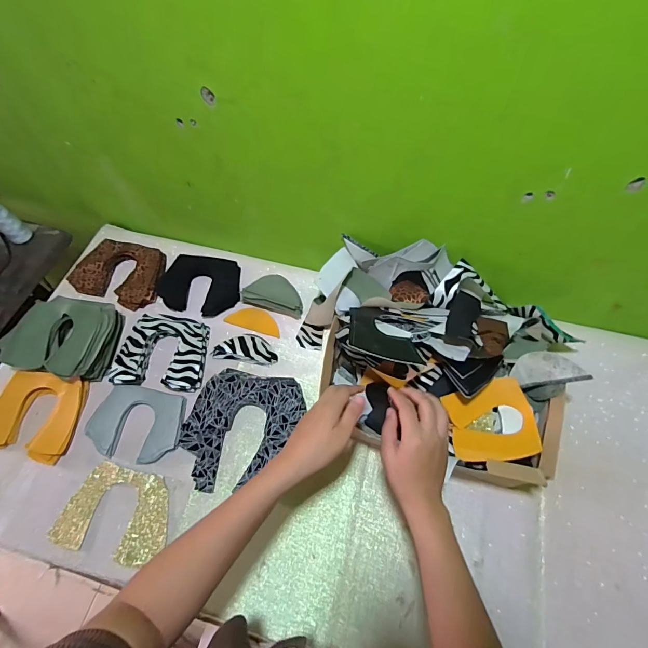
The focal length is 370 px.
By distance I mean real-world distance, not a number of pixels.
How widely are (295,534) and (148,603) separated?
0.831ft

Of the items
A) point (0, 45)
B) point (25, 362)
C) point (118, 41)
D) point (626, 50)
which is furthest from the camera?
point (25, 362)

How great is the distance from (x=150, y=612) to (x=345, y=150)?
58.3 cm

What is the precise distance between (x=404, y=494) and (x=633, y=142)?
46.6cm

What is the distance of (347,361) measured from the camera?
2.146ft

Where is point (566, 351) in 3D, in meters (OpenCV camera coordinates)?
(0.440, 0.049, 0.665)

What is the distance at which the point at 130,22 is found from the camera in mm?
456

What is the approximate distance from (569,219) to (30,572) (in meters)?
1.637

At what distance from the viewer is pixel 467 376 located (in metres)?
0.531

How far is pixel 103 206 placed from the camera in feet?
2.682

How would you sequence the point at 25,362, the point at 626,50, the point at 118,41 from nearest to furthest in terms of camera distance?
1. the point at 626,50
2. the point at 118,41
3. the point at 25,362

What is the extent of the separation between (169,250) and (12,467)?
1.553 ft

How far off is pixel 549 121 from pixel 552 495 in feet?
1.704

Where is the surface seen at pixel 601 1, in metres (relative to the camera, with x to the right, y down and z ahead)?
(0.246, -0.286, 0.326)

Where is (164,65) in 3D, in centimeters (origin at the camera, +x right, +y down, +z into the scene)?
(-21.0, -34.1, 48.4)

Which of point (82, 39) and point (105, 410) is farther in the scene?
point (105, 410)

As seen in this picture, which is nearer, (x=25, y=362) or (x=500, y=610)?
(x=500, y=610)

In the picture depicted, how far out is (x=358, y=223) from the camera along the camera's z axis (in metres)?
0.651

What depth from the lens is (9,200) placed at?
2.962ft

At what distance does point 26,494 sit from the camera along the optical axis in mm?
580

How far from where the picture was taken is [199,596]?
35.2cm

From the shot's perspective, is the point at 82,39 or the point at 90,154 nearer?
the point at 82,39

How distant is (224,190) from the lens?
0.643 meters
